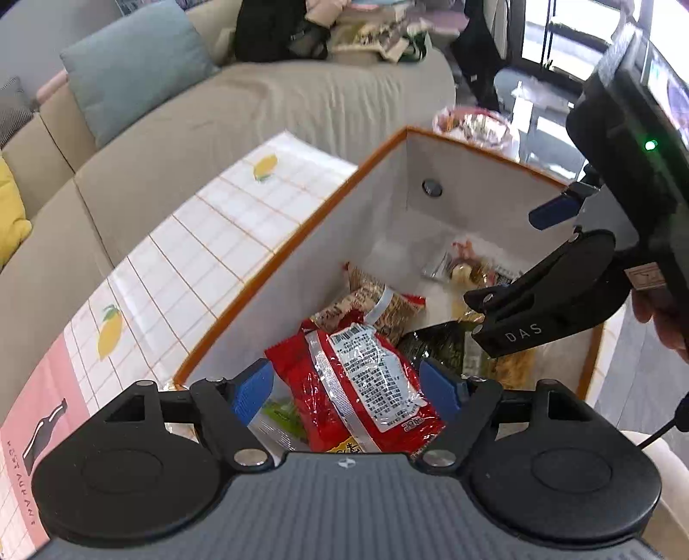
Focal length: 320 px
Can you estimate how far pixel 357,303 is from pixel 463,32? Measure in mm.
Close to 1081 millimetres.
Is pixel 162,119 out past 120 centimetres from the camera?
No.
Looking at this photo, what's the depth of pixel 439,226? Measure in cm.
35.7 centimetres.
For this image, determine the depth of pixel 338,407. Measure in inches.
The depth is 7.6 inches.
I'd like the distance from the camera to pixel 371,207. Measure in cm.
About 29.9 centimetres.
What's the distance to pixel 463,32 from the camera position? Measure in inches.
I'd say 30.4 inches.
